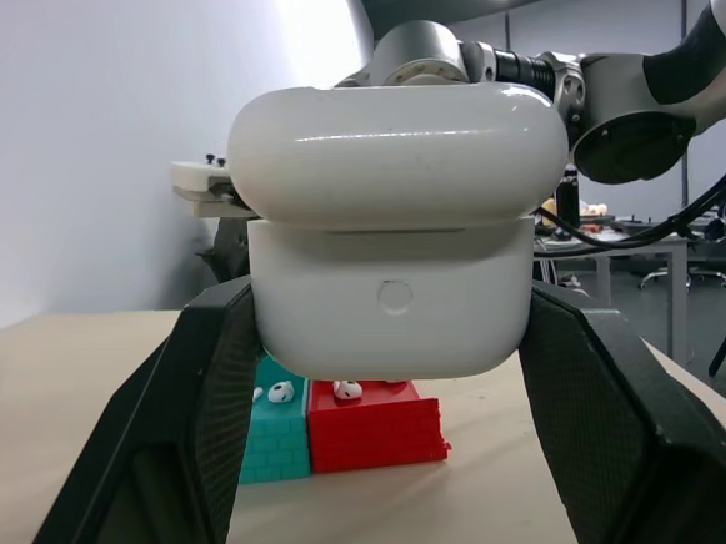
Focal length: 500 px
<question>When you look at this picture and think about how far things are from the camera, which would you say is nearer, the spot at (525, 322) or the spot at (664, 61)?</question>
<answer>spot at (525, 322)</answer>
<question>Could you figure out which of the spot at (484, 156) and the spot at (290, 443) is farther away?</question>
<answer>spot at (290, 443)</answer>
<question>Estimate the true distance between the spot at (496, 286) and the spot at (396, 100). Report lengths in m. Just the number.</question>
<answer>0.035</answer>
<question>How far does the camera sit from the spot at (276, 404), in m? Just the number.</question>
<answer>0.284</answer>
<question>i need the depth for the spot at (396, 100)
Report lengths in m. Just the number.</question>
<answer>0.073</answer>
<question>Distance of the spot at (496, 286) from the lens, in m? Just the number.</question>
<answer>0.084</answer>
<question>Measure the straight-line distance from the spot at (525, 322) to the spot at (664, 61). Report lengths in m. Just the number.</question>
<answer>0.290</answer>
